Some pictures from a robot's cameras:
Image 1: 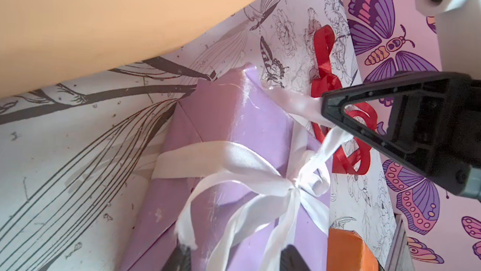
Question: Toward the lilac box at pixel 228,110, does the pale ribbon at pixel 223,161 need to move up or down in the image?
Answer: up

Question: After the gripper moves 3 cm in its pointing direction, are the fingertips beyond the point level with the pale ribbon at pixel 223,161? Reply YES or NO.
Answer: NO

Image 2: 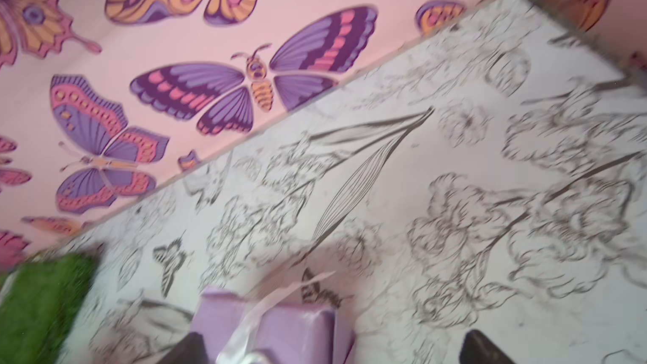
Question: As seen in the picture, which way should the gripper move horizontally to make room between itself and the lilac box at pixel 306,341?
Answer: right

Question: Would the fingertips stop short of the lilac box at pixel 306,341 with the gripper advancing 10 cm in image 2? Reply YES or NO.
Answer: NO

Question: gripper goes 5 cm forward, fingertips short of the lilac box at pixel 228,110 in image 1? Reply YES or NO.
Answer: YES

